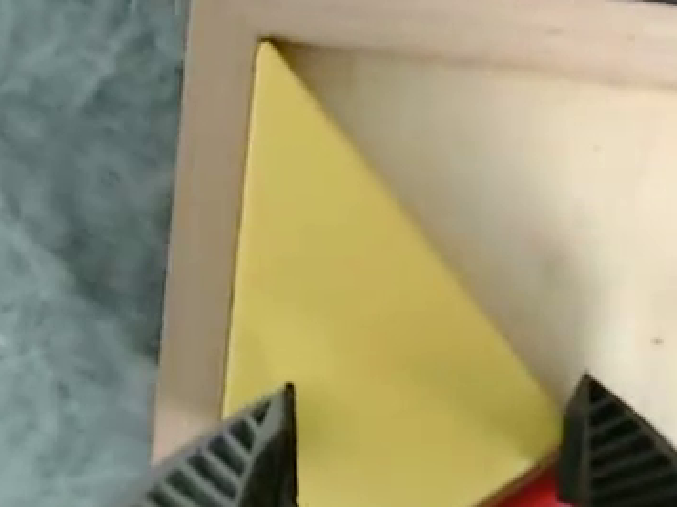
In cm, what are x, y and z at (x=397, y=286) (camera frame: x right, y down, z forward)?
(0.9, 0.5, 12.9)

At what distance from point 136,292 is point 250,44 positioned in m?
0.05

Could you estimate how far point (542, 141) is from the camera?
12.8 centimetres

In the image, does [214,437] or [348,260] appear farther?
[348,260]

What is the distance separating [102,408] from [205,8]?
2.86 inches

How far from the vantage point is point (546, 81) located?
125 mm

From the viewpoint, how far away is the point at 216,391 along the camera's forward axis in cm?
13.9

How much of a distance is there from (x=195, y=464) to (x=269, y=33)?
60 millimetres

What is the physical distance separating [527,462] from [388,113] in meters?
0.06

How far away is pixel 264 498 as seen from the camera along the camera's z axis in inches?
4.11

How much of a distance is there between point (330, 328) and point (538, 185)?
1.51 inches

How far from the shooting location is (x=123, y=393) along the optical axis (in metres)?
0.15

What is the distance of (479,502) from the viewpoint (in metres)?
0.14

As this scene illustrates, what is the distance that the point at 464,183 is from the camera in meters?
0.13

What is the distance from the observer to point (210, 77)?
126mm

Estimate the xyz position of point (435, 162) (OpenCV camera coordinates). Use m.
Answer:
(0.015, -0.014, 0.131)

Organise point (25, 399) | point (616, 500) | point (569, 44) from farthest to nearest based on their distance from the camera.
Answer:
point (25, 399)
point (569, 44)
point (616, 500)

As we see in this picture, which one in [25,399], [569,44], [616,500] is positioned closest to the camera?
[616,500]

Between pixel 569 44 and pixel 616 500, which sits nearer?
pixel 616 500

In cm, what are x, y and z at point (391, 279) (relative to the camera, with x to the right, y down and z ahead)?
(0.8, 0.4, 12.9)

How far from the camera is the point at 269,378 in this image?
13.5 centimetres

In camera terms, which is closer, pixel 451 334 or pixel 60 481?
pixel 451 334
